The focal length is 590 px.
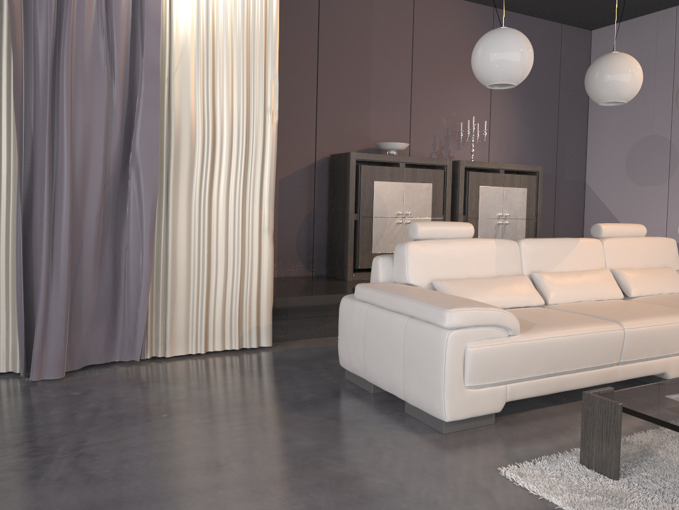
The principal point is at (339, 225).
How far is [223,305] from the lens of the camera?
3631 mm

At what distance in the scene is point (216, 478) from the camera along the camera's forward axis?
2.00 metres

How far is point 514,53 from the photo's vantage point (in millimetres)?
2833

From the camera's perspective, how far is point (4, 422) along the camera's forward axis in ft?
8.02

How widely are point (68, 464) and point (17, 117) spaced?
68.6 inches

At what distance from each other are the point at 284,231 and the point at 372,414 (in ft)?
8.55

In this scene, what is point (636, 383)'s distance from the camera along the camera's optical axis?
3.23 metres

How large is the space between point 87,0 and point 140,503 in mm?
2459

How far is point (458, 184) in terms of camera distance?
214 inches

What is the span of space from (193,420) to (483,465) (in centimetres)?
121

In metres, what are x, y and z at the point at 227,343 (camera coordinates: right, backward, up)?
(-0.70, -3.66, -0.73)

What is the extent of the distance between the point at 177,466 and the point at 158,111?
1.93 metres

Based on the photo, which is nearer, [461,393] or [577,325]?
[461,393]

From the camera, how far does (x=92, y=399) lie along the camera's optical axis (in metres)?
2.75

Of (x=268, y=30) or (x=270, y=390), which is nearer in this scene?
(x=270, y=390)

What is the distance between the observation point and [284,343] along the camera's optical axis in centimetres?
394

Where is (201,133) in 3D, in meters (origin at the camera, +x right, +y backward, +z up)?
(-0.83, -3.51, 0.55)

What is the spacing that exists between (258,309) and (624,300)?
2272 millimetres

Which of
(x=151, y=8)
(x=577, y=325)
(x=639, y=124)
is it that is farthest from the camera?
(x=639, y=124)

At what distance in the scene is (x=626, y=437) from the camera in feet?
7.95

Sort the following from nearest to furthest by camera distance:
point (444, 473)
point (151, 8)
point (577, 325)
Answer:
point (444, 473), point (577, 325), point (151, 8)

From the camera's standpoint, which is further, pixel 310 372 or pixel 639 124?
pixel 639 124

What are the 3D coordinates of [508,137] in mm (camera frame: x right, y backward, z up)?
(1787, -6221, 932)
